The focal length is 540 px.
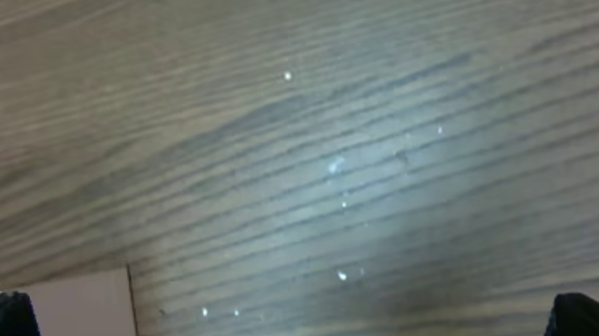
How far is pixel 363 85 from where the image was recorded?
290 millimetres

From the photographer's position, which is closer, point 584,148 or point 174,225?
point 584,148

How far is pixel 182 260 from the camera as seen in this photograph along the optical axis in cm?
29.7

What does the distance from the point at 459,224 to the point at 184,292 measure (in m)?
0.149

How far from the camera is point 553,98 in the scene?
0.273 m

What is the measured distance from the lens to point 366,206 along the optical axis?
0.930ft

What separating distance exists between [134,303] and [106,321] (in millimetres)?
19

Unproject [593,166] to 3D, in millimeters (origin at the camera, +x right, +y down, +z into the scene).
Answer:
(144, -1, 267)

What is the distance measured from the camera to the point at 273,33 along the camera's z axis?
0.986ft

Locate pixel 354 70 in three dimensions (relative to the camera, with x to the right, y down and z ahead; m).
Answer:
(0.030, -0.053, 0.291)

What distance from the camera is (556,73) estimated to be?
274mm

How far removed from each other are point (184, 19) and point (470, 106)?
0.169 m

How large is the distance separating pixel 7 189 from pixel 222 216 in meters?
0.137

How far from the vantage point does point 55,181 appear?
31.4cm

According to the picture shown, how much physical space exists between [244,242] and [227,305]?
0.112ft

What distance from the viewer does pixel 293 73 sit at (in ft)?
0.973

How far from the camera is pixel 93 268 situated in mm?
305

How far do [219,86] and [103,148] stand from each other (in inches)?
3.06

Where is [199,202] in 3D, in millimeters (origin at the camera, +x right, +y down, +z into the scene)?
(-56, 19, 299)

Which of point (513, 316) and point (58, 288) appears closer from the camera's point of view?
point (513, 316)

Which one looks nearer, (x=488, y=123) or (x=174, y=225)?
(x=488, y=123)
